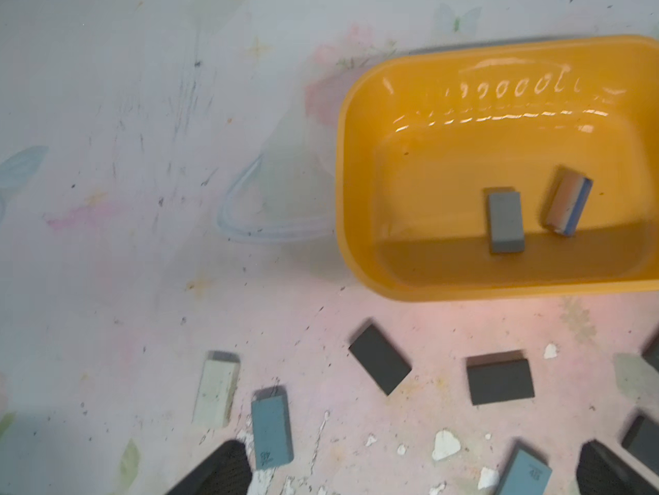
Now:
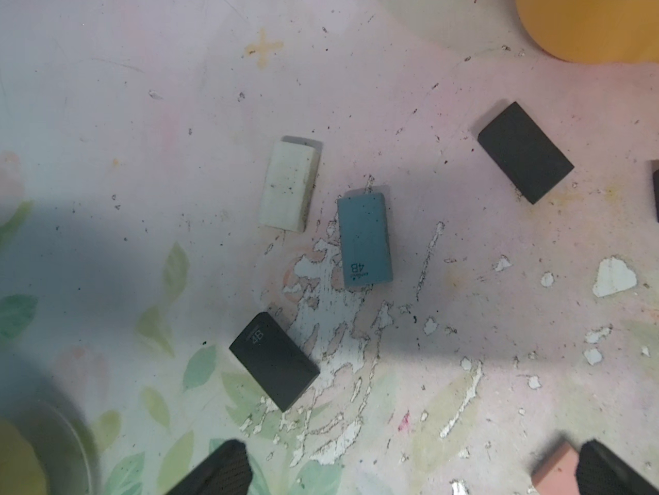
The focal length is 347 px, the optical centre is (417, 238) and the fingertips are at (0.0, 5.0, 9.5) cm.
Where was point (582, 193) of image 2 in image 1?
[421, 383]
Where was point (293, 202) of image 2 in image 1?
[219, 406]
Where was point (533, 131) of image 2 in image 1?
[384, 344]
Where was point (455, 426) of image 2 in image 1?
out of view
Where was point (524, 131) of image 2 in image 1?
[377, 345]
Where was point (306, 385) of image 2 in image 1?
out of view
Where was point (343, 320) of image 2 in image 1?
[258, 494]
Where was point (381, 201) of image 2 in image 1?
[284, 399]
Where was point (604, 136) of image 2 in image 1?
[434, 341]
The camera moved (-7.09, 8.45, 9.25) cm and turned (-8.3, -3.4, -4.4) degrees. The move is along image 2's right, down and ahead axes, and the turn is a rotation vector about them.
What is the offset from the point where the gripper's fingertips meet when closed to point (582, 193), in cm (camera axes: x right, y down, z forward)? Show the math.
In image 1: (421, 383)
Lens distortion: small
Corrected for the turn = (421, 383) rotated by (8.3, 3.4, 4.4) degrees = (432, 328)
Disparity in x = 432 - 582 = -150 px
Pixels from centre = 432 - 417 = 15 px
Depth = (focal length * move right - pixels from centre * move ahead) / disparity = (347 * (-7.09) - 15 * 9.25) / (-150) = (-2460.23 - 138.75) / (-150) = -2598.98 / (-150) = 17.3 cm
Right of the camera ≈ 8.3 cm
Down from the camera ≈ -2.1 cm
From the fingertips = (right, down, depth) - fingertips = (8.3, -2.1, 17.3) - (0.0, 5.0, 9.5) = (8.3, -7.1, 7.8) cm
Between the fingers? no
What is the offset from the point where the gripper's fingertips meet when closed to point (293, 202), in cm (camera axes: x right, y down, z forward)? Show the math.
In image 1: (219, 406)
Lens distortion: small, but non-square pixels can throw off triangulation
Depth by eye ≈ 18.5 cm
Right of the camera = (x - centre x) * depth / focal length = (293 - 417) * 18.5 / 347 = -6.6 cm
Down from the camera = (y - centre y) * depth / focal length = (202 - 238) * 18.5 / 347 = -1.9 cm
From the fingertips = (right, down, depth) - fingertips = (-6.6, -1.9, 18.5) - (0.0, 5.0, 9.5) = (-6.6, -6.9, 9.0) cm
Between the fingers? no
